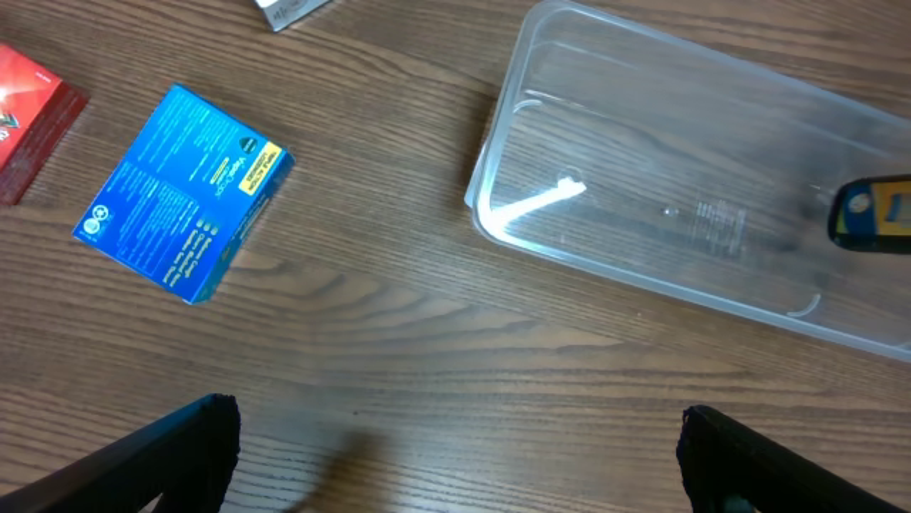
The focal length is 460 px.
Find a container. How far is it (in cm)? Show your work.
Position in the image: (491, 200)
Opposite edges: (681, 298), (757, 65)
Size in the image = sqrt((757 - 681)**2 + (298 - 65)**2) = 245 px
Actual size ~ 19.4 cm
Distance from the camera = focal length * actual size / size in the image = 460 * 19.4 / 245 = 36.4 cm
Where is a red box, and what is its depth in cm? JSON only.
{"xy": [29, 121], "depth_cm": 27.0}
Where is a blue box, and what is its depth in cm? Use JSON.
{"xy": [184, 191], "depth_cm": 28.1}
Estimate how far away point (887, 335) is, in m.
0.374
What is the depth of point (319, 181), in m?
0.318
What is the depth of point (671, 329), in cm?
35.0
